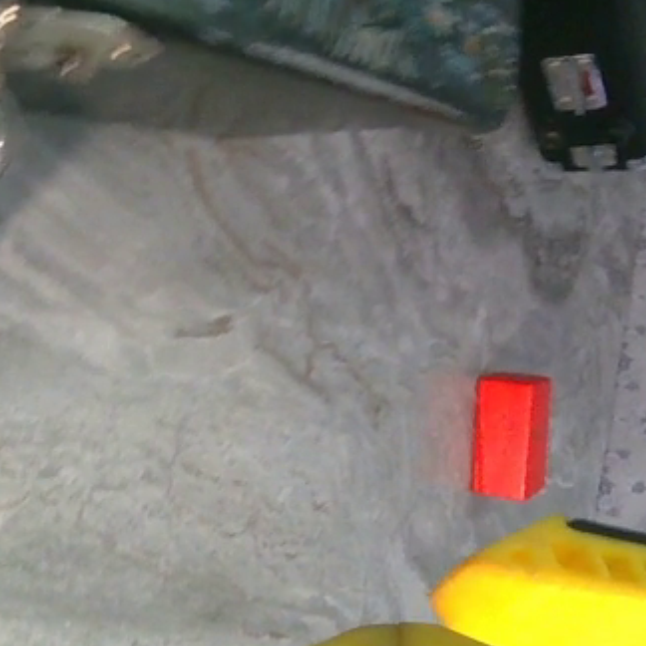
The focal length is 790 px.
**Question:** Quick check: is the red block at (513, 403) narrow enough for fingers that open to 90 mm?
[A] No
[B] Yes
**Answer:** [B] Yes

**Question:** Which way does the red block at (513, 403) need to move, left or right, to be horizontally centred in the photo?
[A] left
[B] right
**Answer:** [A] left

